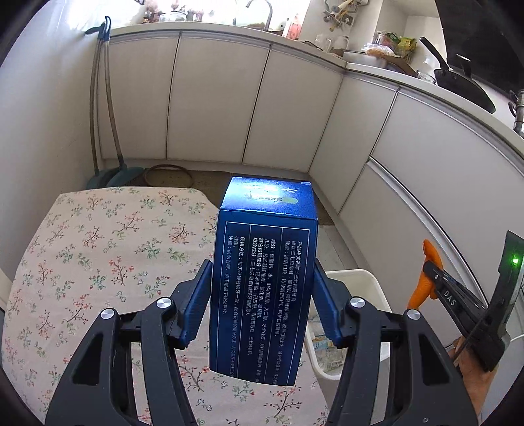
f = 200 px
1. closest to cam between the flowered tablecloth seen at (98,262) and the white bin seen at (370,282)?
the flowered tablecloth
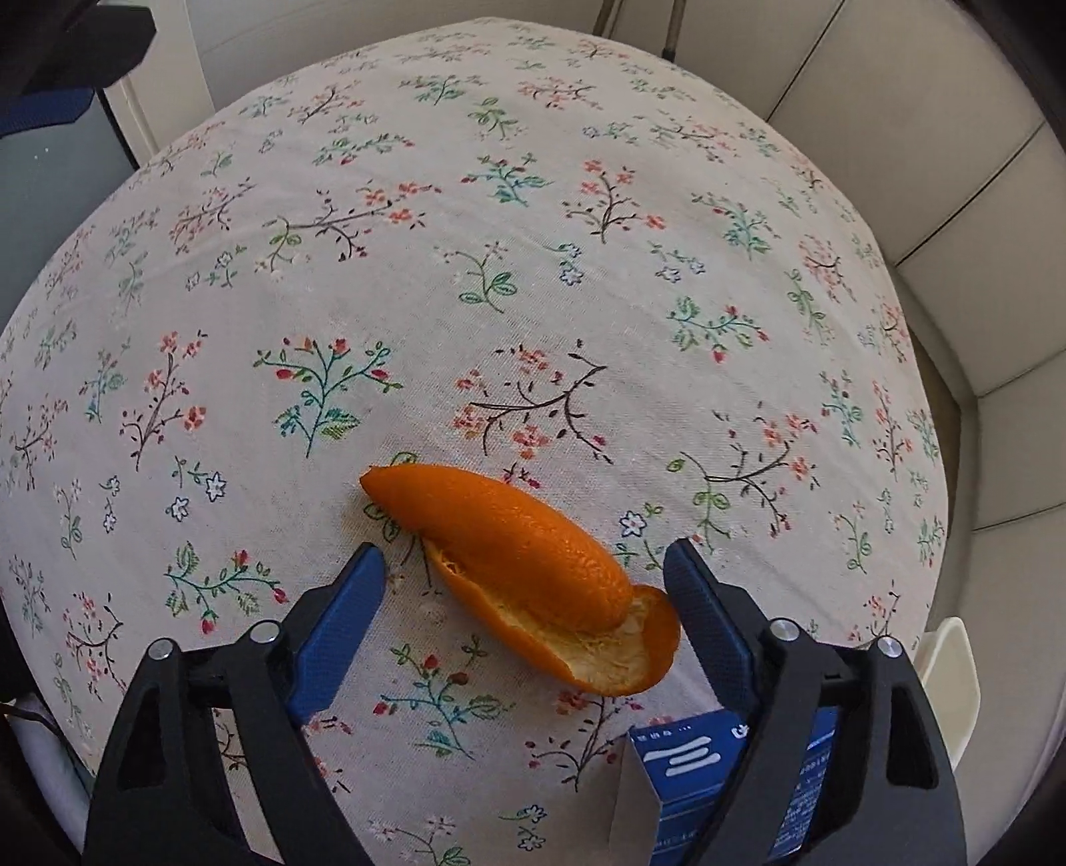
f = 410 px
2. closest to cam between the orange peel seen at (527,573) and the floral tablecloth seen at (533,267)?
the orange peel
